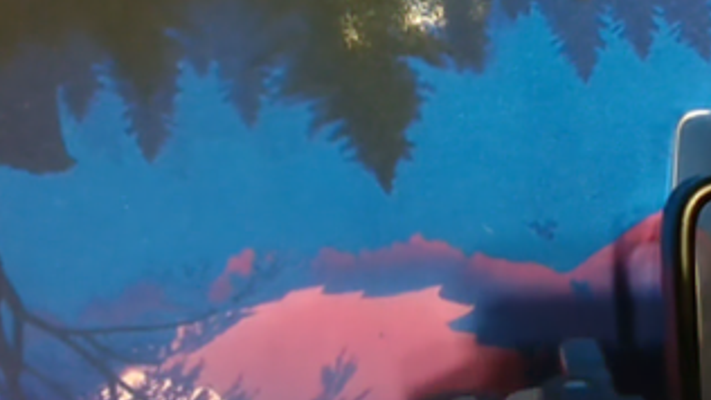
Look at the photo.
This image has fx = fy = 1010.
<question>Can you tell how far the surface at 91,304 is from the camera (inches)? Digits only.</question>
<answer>16.2</answer>
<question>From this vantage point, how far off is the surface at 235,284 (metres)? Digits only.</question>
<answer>0.406</answer>
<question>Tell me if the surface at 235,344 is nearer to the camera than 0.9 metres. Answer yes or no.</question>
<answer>yes</answer>
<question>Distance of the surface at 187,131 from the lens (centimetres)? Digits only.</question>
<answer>40.4</answer>
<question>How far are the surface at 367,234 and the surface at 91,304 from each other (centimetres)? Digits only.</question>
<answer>10.8</answer>
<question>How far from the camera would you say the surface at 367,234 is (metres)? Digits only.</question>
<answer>0.401</answer>
